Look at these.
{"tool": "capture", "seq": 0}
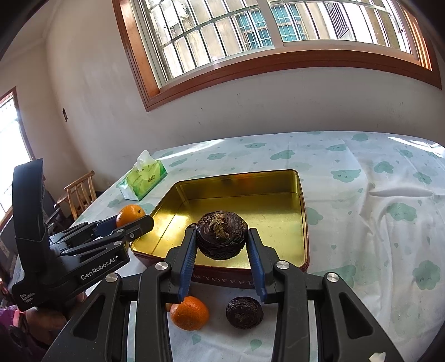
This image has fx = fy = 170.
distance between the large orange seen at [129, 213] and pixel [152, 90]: 35.8 in
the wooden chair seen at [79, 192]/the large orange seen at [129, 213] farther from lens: the wooden chair
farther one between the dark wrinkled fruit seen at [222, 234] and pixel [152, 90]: pixel [152, 90]
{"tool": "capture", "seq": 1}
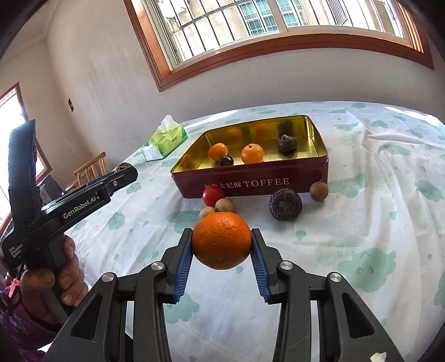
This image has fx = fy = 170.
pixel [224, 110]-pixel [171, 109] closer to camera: pixel [224, 110]
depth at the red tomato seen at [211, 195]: 9.0 in
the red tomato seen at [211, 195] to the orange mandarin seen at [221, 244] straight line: 5.3 in
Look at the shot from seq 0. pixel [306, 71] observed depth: 17.4 in
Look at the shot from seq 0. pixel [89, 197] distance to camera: 41.7 in
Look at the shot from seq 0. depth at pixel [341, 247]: 6.7 in
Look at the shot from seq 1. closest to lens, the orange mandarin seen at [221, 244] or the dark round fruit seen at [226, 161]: the orange mandarin
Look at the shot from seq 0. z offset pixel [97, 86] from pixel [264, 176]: 24.3 in
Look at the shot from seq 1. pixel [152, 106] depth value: 38.6 in
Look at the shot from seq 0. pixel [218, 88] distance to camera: 24.9 in
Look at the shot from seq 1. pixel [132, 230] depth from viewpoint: 10.3 in
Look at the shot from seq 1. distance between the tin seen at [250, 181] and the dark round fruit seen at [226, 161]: 3.6 in
